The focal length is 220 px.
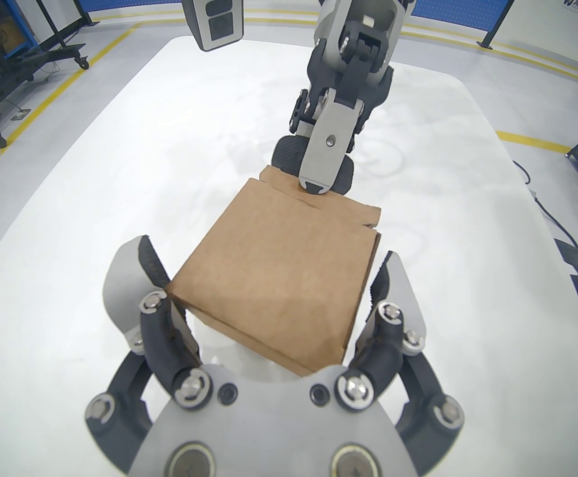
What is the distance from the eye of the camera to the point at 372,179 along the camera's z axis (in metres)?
0.25

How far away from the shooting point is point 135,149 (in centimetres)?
25.4

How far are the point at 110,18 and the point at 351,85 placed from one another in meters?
3.87

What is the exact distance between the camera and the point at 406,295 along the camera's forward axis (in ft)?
0.30

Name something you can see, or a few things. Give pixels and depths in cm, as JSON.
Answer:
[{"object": "brown carton", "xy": [280, 254], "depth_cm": 10.7}, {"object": "black wheeled stand", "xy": [63, 49], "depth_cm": 154.6}]

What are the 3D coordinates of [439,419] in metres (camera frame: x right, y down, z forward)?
(0.048, 0.052, 0.058)

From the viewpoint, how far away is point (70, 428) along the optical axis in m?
0.12

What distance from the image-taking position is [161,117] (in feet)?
0.94

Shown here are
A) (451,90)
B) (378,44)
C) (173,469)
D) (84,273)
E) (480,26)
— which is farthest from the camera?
(480,26)

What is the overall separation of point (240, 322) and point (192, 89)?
1.233 ft

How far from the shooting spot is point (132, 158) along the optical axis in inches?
9.70

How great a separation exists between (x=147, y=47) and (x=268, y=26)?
1.19 meters

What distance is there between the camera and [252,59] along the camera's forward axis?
0.38 metres

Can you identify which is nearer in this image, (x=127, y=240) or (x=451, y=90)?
(x=127, y=240)

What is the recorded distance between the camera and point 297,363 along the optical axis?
0.283ft

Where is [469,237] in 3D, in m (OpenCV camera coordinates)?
(0.204, -0.006, 0.219)

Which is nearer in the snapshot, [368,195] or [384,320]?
[384,320]

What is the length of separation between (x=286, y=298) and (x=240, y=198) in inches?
2.50
